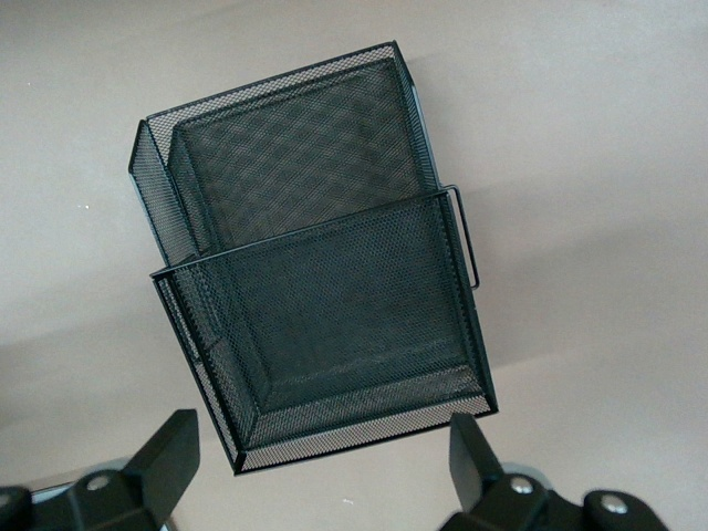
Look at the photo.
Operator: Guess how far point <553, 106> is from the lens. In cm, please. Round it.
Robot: 45 centimetres
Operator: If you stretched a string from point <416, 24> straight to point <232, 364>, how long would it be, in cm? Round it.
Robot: 40 centimetres
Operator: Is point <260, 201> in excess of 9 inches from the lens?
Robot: Yes
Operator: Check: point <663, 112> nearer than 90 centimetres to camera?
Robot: Yes
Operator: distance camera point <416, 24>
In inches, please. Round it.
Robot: 17 inches
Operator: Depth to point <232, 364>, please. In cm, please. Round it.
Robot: 44 centimetres
